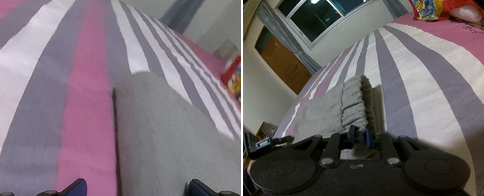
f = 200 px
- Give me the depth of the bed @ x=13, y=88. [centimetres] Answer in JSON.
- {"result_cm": 18.5}
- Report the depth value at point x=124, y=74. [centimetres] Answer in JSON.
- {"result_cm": 33.3}
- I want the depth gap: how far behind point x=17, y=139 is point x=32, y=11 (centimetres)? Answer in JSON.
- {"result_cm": 22.5}
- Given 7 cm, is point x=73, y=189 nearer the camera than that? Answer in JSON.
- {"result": false}
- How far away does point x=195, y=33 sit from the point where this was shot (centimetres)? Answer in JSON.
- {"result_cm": 195.2}
